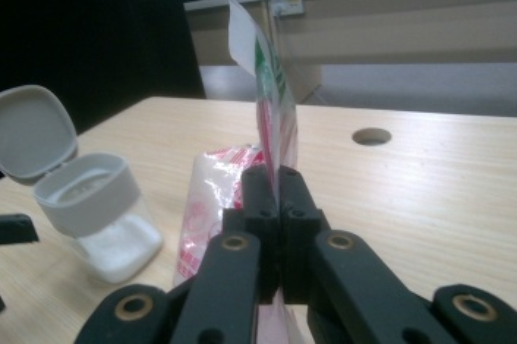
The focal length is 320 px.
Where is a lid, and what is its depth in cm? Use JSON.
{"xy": [22, 128], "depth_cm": 28.2}
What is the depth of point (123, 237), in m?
0.289
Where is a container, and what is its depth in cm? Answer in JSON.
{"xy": [88, 198], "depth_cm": 25.0}
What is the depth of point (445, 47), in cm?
134.6
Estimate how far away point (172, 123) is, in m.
0.605
